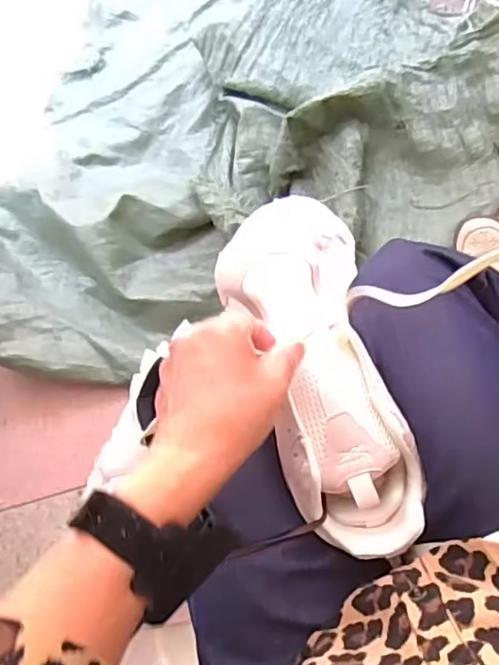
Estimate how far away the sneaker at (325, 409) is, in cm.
43.9
